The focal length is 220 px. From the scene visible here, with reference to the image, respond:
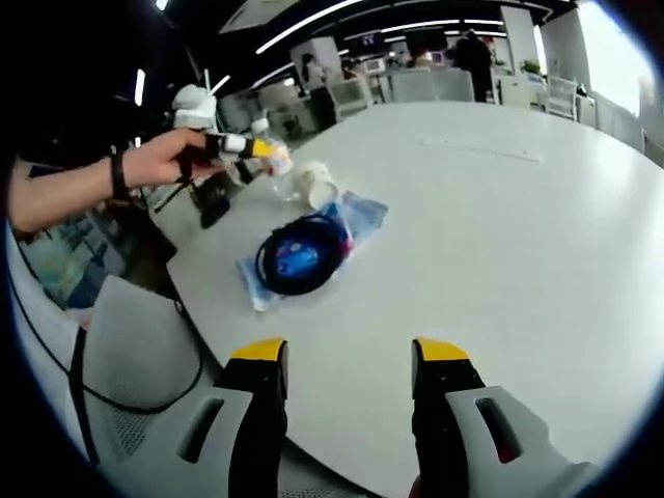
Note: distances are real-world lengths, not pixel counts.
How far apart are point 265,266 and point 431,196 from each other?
0.857ft

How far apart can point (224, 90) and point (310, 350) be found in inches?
208.95

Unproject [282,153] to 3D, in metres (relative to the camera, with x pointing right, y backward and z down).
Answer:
(-0.112, -0.381, -0.170)

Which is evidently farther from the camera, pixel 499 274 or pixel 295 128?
pixel 295 128

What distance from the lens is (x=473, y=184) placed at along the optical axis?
0.31 meters

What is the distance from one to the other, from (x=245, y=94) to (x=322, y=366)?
5.15 m

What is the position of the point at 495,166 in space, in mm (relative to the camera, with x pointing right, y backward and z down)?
(292, -327, -146)

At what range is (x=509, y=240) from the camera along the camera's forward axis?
0.700ft

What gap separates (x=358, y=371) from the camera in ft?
0.56

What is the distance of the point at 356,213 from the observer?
313mm

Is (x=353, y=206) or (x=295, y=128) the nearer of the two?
(x=353, y=206)

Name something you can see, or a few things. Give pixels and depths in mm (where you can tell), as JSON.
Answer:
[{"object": "grey mesh chair", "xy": [135, 342]}, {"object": "packets", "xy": [358, 218], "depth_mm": 308}, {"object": "black coiled cable", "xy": [301, 254]}, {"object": "cup", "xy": [315, 185], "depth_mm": 342}]

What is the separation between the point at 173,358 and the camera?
0.703ft

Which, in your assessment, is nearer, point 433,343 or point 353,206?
point 433,343

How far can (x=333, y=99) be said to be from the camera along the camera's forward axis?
2.30 meters

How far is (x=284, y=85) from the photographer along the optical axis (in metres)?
3.55

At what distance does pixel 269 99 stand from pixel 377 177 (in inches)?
182.83

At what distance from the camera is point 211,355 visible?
23.4 centimetres
